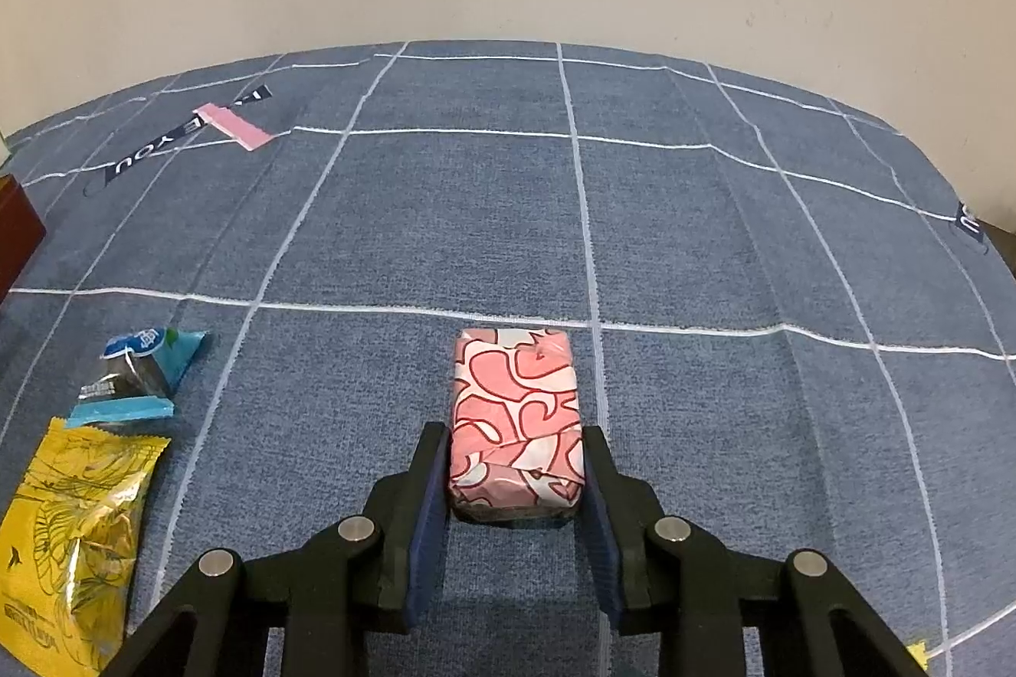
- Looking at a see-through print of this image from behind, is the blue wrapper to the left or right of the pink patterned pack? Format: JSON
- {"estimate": "right"}
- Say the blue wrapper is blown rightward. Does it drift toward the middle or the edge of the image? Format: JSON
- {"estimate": "the middle"}
